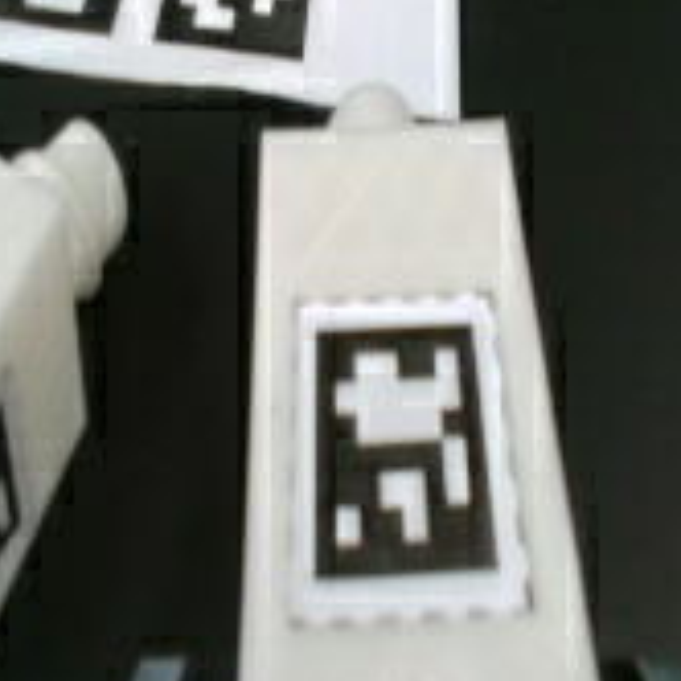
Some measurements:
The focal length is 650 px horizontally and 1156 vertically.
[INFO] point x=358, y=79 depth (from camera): 20.4 centimetres
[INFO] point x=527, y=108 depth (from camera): 20.0 centimetres
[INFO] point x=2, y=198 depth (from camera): 13.7 centimetres
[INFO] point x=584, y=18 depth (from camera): 21.6 centimetres
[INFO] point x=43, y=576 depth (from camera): 14.4 centimetres
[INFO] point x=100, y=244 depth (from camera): 16.3 centimetres
